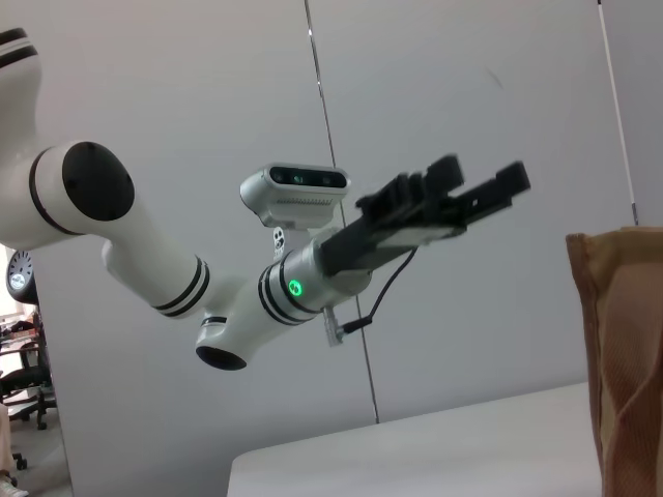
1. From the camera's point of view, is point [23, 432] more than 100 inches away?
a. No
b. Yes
b.
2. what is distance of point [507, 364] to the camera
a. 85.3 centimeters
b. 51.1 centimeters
a.
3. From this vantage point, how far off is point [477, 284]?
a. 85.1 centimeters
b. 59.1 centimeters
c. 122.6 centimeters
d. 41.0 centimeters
a.
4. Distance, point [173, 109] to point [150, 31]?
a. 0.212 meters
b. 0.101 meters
b.
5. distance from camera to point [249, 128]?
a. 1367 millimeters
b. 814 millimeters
b.
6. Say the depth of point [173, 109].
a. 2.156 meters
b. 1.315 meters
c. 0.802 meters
c.
